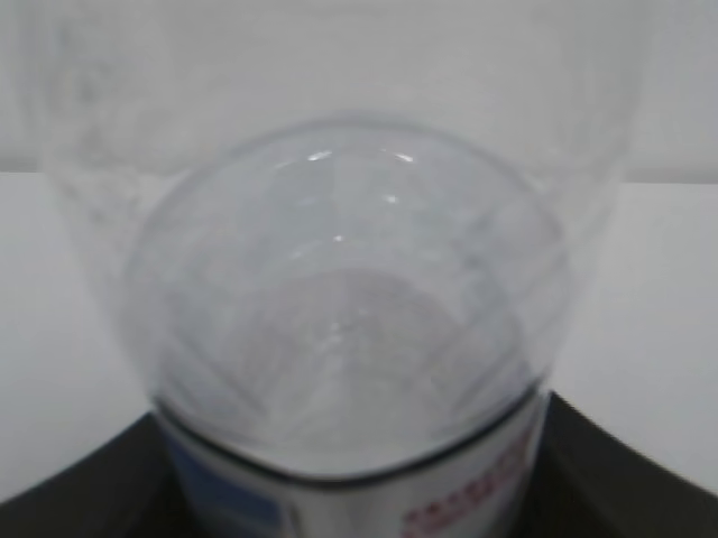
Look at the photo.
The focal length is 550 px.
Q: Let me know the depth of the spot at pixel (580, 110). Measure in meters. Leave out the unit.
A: 0.353
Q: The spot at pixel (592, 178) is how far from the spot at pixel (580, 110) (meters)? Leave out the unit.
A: 0.045
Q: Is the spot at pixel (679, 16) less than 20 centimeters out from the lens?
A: no
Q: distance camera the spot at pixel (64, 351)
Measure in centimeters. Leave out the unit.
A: 27.2
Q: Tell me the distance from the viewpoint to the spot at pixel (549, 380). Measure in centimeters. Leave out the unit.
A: 24.3
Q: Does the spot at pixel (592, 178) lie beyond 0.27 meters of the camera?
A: yes
